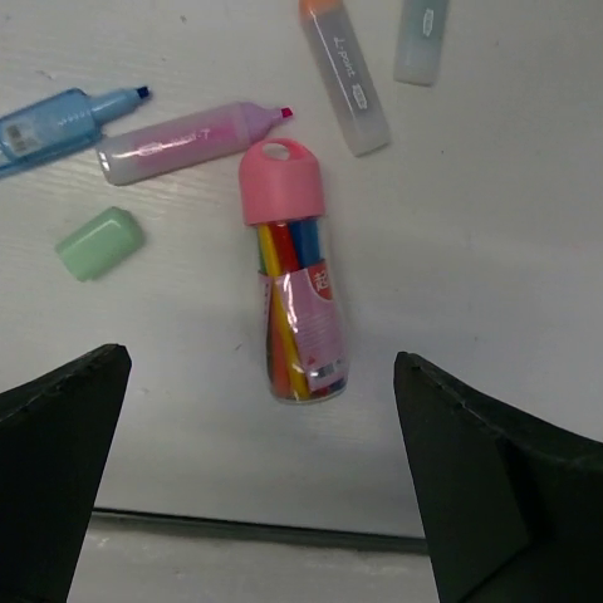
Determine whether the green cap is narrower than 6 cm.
yes
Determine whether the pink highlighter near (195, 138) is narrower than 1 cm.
no
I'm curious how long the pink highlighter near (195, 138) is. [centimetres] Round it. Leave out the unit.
10
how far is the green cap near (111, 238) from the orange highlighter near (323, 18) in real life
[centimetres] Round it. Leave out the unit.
16
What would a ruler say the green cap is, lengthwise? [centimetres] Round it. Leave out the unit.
4
